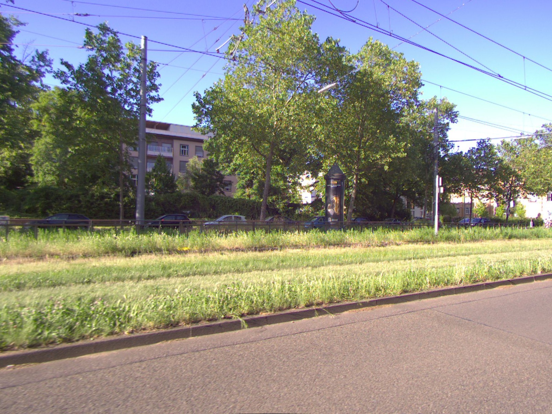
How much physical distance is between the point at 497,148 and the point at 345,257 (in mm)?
44858

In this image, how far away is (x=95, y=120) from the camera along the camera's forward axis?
19.6 metres

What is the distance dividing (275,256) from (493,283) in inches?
193

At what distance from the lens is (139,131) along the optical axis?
844 inches

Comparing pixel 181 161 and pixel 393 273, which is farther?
pixel 181 161

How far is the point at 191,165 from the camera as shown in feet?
210

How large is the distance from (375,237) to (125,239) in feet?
33.7

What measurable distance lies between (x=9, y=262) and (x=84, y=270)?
3231mm

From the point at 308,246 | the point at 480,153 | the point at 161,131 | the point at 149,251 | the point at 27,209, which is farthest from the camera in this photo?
the point at 161,131

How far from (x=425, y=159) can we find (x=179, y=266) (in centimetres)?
3483

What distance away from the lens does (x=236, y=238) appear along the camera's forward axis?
12.0 m

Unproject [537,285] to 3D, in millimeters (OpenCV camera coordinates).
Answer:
(5561, 1595, 7280)

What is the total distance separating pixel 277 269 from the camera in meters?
7.73

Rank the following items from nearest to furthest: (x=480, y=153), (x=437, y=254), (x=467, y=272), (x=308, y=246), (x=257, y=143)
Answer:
(x=467, y=272), (x=437, y=254), (x=308, y=246), (x=257, y=143), (x=480, y=153)

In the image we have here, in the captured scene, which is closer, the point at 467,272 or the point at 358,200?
the point at 467,272

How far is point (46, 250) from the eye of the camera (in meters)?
9.10

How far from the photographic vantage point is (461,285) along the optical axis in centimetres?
660

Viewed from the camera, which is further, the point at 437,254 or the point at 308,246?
the point at 308,246

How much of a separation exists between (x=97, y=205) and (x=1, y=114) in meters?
14.2

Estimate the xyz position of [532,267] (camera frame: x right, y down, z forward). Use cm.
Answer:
(638, 146, 851)

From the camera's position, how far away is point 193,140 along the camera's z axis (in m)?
76.1

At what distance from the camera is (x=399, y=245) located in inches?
543

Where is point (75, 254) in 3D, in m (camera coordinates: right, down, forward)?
(-5.38, 1.23, 9.03)
